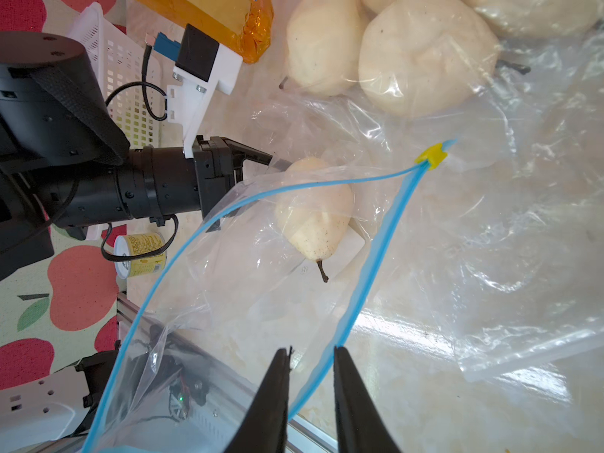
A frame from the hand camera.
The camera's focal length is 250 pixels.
The camera depth at the pear at (315, 212) is 0.209 m.
The distance from the camera to the spot at (273, 406) comes out to 0.071 m.
From the viewpoint of this photo, the spot at (528, 386) is 0.177 m away.
The distance from the camera to the spot at (18, 322) exceeds that to the spot at (379, 43) by 0.379 m.
How much farther the spot at (90, 22) is than the spot at (493, 299) from the camera: 0.246 m.
From the lens, the spot at (20, 42) is about 0.141 m away.
